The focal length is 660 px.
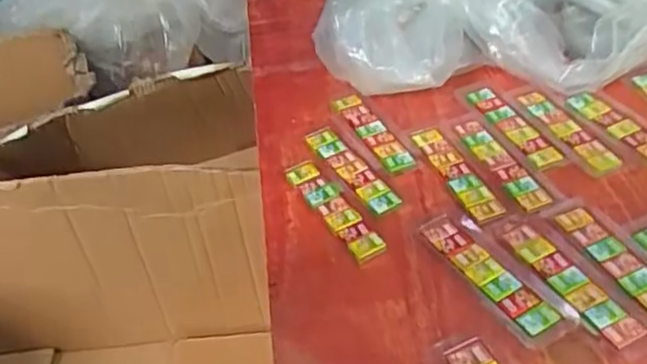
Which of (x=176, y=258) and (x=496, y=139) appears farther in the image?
(x=176, y=258)

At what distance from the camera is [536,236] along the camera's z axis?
0.498m

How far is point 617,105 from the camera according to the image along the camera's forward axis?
61.6 centimetres

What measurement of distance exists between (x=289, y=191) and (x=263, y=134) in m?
0.073

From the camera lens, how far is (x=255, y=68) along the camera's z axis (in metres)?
0.725

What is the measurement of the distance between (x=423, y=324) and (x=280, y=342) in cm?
10.0

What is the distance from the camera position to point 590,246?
0.489 meters

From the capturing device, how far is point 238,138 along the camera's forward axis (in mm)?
1154

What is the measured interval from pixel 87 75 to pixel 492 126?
1.102 meters

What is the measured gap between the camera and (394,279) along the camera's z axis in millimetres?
488

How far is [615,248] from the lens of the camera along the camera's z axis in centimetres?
48.6

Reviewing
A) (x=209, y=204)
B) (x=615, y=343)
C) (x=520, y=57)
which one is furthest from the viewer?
(x=209, y=204)

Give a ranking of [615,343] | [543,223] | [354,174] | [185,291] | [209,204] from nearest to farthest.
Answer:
1. [615,343]
2. [543,223]
3. [354,174]
4. [209,204]
5. [185,291]

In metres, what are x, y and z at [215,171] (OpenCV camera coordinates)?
(-0.117, -0.012, 0.716)

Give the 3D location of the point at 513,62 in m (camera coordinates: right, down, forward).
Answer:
(0.183, -0.115, 0.642)

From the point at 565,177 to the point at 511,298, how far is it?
0.449ft

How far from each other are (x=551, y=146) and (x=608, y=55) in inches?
5.00

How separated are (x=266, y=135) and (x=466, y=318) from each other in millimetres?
265

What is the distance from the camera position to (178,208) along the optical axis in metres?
0.758

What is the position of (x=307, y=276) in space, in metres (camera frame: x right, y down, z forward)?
(-0.012, 0.072, 0.507)

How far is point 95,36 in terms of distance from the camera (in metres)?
1.595

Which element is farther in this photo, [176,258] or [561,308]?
[176,258]

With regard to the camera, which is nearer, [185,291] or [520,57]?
[520,57]
